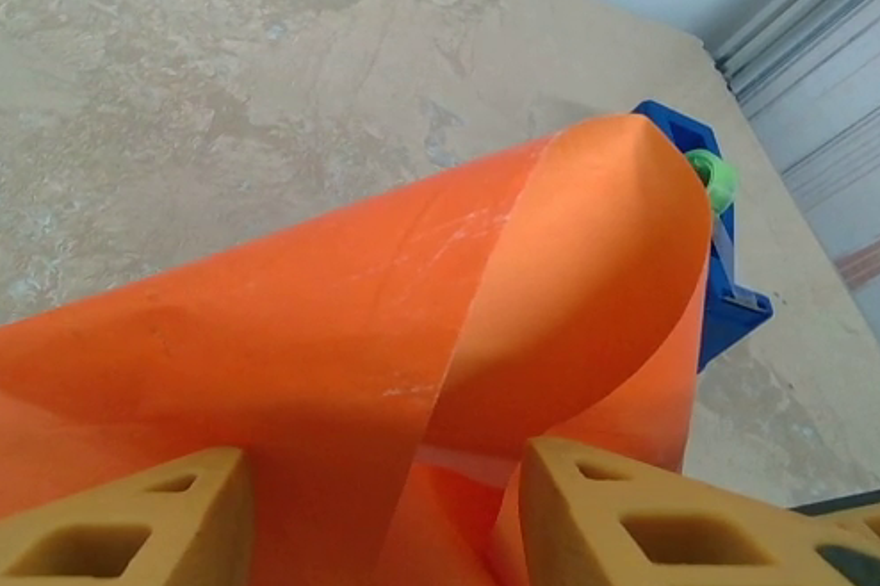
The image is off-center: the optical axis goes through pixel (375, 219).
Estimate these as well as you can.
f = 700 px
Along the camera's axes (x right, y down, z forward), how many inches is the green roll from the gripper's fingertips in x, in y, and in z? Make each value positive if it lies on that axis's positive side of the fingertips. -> 7.8, -2.3, 12.0
